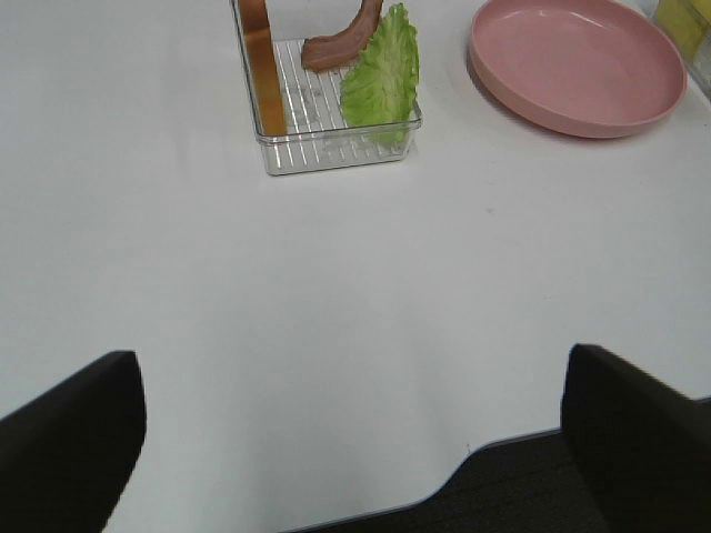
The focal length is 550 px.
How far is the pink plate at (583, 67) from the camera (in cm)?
53.7
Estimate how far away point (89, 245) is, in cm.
40.0
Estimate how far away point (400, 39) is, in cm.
46.0
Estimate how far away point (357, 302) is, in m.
0.392
